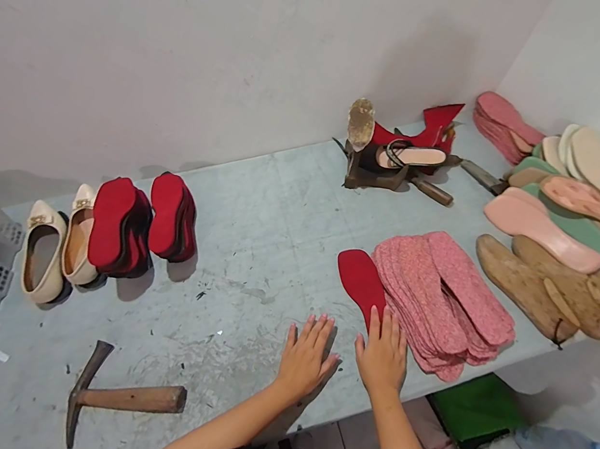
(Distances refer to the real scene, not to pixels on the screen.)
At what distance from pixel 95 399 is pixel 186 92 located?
649 millimetres

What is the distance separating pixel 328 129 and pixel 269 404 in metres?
0.715

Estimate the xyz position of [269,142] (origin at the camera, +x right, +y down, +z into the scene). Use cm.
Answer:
(-8.7, -23.6, 85.2)

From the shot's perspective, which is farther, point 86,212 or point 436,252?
point 86,212

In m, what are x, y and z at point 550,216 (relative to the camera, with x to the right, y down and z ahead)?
(0.579, -0.018, 0.683)

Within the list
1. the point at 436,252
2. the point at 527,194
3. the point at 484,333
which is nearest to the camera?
the point at 484,333

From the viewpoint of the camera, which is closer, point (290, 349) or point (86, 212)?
point (290, 349)

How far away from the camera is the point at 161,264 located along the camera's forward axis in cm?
70.8

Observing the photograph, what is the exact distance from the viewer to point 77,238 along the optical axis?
0.731 m

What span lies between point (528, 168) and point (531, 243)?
0.185m

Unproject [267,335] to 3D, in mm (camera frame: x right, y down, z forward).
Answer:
(-68, 232, 617)

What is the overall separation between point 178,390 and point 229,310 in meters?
0.171

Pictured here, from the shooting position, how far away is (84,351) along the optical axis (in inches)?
23.86

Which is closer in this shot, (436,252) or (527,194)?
(436,252)

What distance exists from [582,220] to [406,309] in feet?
1.521

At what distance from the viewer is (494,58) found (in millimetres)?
839

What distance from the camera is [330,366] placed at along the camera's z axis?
0.548m

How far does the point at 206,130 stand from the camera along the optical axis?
77.4 cm

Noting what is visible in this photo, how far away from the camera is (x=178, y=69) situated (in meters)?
0.611

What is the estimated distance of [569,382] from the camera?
93.5 cm

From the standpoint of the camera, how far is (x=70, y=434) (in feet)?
1.735

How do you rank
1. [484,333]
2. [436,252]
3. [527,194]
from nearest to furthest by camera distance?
1. [484,333]
2. [436,252]
3. [527,194]

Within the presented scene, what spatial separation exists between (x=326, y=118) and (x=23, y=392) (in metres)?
0.921
